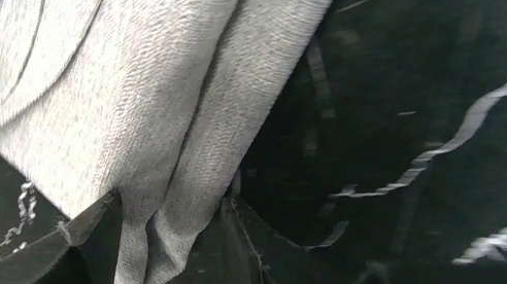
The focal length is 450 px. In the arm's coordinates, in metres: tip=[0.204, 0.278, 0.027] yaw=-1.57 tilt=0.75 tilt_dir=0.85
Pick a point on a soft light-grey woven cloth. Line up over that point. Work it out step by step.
Soft light-grey woven cloth: at (92, 25)
Going straight down, the gripper lands at: (177, 196)
Error right in the picture ≈ -0.036 m
Error up in the picture ≈ 0.054 m
Picture right, in the arm's axes = (cos(yaw), sin(yaw)) = (cos(-1.57), sin(-1.57)) = (0.001, -1.000)
Picture up, in the arm's axes = (-sin(yaw), cos(yaw)) = (1.000, 0.001)
Move = error right × picture right + error up × picture up = -0.036 × (0.001, -1.000) + 0.054 × (1.000, 0.001) = (0.054, 0.036) m
Goal = tip + move = (0.204, 0.278) + (0.054, 0.036) = (0.258, 0.314) m
Distance to move = √(0.054² + 0.036²) = 0.065 m
Lined up to begin with (within 0.02 m)? 0.065 ≥ 0.02, so no
